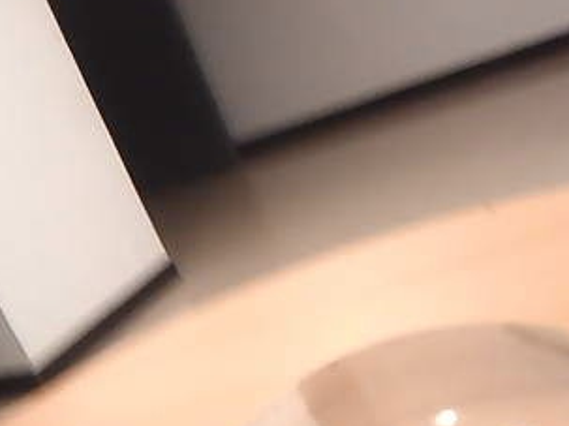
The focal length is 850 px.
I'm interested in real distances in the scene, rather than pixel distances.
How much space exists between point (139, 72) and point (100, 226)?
8.027 feet

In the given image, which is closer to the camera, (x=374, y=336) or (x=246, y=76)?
(x=374, y=336)

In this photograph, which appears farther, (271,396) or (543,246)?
(543,246)

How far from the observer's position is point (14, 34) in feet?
11.123

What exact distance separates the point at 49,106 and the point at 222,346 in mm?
3047

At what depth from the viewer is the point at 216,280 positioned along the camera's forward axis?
3.651 meters

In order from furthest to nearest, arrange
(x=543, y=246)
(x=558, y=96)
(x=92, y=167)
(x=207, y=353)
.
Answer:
(x=558, y=96)
(x=92, y=167)
(x=207, y=353)
(x=543, y=246)

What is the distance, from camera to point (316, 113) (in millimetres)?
5537

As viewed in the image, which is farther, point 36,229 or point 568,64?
point 568,64

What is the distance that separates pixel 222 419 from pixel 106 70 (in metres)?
5.607

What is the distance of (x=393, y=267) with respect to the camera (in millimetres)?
621

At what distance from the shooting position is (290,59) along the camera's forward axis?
214.88 inches

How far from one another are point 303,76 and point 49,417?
16.302ft

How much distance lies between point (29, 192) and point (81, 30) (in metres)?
2.794

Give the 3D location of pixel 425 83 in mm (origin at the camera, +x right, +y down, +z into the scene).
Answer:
(825, -757, 5256)

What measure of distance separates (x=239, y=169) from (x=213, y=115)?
0.400m

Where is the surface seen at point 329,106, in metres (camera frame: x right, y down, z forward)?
(0.277, -0.665, 5.492)

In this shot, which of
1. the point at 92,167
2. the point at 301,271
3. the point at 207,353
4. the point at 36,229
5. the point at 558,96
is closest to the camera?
the point at 207,353

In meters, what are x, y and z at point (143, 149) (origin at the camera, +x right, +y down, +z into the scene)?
(-0.988, -0.449, 5.990)

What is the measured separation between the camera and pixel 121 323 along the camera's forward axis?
354.0cm

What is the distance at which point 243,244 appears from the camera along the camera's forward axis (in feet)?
13.144

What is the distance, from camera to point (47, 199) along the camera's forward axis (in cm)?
335.8

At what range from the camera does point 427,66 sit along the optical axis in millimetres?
5214
